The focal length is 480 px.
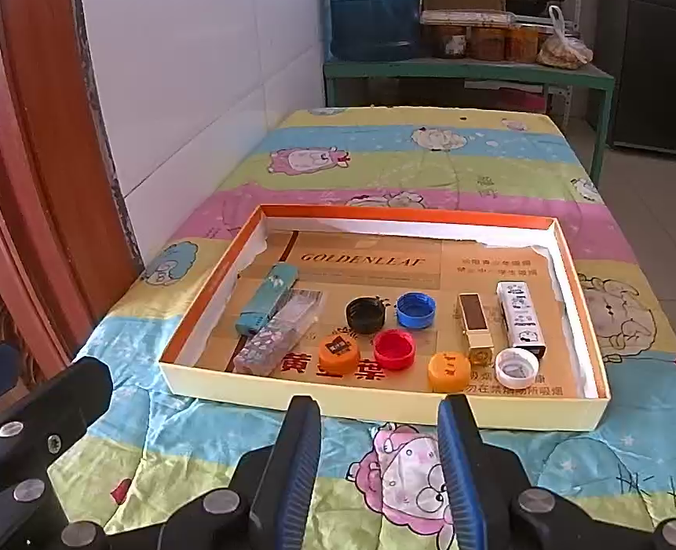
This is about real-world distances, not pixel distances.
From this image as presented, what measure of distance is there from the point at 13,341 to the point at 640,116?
97.51 inches

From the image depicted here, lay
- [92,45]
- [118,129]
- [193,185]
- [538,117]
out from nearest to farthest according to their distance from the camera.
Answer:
1. [92,45]
2. [118,129]
3. [193,185]
4. [538,117]

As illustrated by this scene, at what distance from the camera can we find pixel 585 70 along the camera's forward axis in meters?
1.158

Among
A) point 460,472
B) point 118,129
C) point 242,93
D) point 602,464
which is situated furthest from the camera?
point 242,93

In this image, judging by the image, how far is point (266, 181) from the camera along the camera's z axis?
62.0cm

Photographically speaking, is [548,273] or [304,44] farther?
[304,44]

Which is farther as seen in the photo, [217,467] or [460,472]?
[217,467]

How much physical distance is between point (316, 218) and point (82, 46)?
11.35 inches

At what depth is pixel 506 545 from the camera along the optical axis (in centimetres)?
6.7

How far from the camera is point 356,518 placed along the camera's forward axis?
248mm

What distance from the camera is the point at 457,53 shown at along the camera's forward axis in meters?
1.225

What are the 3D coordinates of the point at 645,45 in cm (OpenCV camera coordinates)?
(139.1, -107.8, 170.6)

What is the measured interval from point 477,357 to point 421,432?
73 mm

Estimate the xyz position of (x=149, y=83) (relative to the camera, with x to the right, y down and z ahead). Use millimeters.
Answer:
(-205, -203, 461)

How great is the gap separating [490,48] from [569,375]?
1.175 m

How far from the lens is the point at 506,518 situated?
0.072m

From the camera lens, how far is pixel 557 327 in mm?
354

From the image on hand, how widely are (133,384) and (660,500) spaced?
1.241 feet

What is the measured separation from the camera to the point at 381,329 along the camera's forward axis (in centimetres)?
37.1

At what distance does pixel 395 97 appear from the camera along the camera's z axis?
1.980 meters

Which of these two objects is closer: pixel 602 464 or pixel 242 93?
pixel 602 464

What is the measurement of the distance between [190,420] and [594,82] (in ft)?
4.259

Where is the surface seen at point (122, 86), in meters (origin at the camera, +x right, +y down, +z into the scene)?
(-0.215, -0.183, 0.415)
